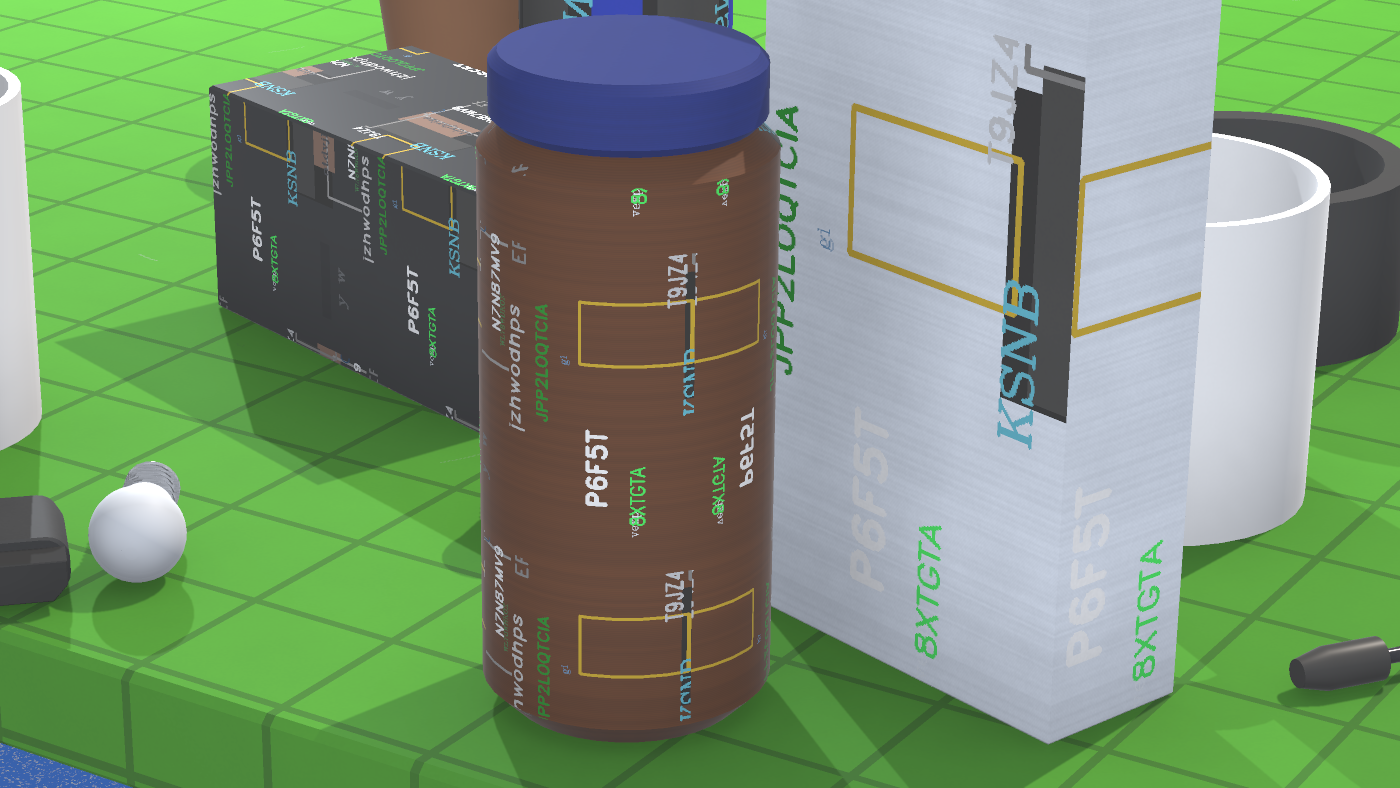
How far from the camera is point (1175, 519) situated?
715 millimetres

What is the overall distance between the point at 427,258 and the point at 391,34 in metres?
0.227

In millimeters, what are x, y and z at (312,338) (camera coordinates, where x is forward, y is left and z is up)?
(924, 108, 16)

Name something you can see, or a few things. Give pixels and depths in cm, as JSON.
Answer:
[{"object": "bulb", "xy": [140, 525], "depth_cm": 76.9}]

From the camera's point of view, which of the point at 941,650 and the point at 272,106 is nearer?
the point at 941,650

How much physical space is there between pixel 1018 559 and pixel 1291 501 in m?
0.145

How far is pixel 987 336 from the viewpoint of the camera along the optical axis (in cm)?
69.4

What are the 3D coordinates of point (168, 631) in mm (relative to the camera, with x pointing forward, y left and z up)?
(757, 122, -54)

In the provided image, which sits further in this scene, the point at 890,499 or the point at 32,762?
the point at 32,762

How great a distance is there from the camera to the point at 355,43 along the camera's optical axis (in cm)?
123.0

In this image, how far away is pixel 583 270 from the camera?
66.4 cm

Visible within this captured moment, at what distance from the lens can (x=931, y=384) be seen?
711 mm

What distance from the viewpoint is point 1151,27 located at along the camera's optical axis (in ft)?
2.176

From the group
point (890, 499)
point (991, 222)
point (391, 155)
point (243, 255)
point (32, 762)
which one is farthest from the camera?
point (32, 762)

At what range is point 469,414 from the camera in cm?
87.2

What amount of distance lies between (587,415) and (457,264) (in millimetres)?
193

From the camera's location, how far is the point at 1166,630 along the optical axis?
72.4 centimetres

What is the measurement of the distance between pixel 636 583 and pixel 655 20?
11.9cm
